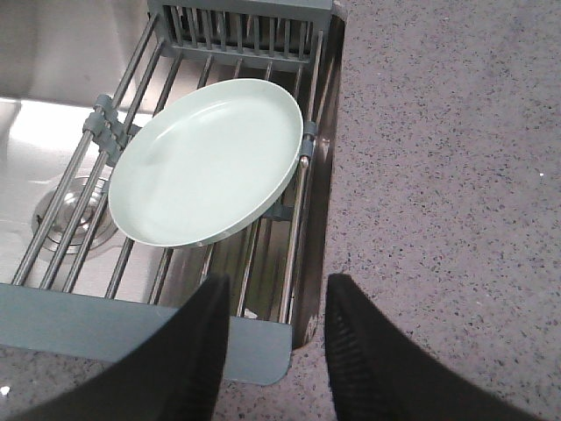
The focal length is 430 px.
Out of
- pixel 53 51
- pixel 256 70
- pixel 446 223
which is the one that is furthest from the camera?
pixel 53 51

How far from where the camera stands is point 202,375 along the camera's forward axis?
6.9 cm

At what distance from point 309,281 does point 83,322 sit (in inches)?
5.75

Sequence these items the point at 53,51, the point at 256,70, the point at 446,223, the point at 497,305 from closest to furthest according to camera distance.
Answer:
the point at 497,305, the point at 446,223, the point at 256,70, the point at 53,51

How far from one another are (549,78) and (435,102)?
0.11 meters

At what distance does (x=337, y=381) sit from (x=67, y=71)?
0.59m

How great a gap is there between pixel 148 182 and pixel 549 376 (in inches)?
12.91

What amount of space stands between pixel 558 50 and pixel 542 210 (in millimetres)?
188

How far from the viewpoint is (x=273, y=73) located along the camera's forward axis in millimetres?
474

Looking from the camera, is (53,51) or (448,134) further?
(53,51)

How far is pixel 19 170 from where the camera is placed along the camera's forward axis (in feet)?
1.83

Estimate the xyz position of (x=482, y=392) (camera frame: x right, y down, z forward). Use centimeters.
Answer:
(3.1, 3.0, 6.7)

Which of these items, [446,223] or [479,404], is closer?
[479,404]

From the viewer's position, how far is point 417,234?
0.30 metres

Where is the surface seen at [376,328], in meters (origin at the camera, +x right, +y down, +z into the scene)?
(0.019, 0.027, 0.087)

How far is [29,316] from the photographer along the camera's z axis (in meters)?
0.26

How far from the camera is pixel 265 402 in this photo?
246mm

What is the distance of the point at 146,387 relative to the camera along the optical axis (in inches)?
2.54

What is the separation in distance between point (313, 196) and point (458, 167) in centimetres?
11.2

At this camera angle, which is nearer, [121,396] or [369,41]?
[121,396]

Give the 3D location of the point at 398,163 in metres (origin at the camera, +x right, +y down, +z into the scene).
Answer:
(0.091, -0.025, 0.335)

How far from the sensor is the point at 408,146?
34.4 centimetres

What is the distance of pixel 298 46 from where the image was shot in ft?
1.52
